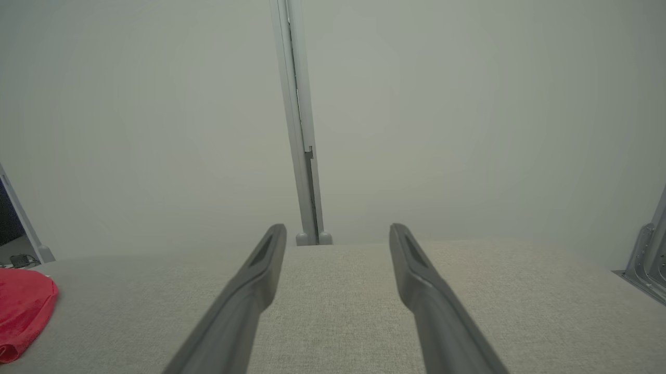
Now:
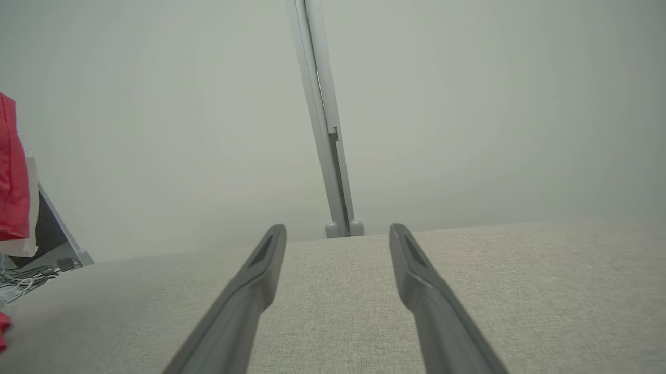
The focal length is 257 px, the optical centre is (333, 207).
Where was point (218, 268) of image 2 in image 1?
[194, 267]
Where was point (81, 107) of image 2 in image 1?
[61, 103]
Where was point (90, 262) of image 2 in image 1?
[51, 259]
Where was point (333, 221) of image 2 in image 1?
[303, 231]
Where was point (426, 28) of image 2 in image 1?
[394, 69]
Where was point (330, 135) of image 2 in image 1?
[305, 153]
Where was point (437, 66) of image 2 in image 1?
[402, 101]
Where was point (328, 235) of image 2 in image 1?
[299, 244]
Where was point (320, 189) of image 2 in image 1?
[293, 200]
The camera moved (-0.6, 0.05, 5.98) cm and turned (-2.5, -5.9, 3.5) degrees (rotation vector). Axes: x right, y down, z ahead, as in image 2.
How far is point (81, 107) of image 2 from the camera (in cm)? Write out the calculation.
Match in image 1: (61, 103)
Lens distortion: too large to triangulate
Depth by eye ≈ 69.4 cm
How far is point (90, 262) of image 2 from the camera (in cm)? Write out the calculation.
Match in image 1: (51, 259)
Lens distortion: too large to triangulate
Depth by eye ≈ 93.1 cm
